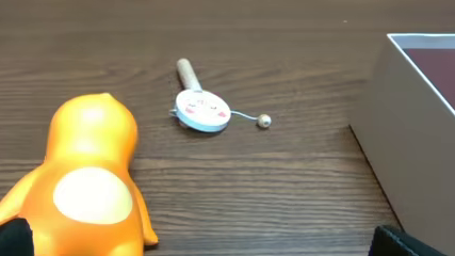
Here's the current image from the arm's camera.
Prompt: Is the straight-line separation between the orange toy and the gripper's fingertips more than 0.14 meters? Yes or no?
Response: No.

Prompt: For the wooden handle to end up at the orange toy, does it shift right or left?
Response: Left.

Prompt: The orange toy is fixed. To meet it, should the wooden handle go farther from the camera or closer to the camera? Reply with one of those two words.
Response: Closer.

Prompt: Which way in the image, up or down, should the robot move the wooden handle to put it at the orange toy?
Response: Down.

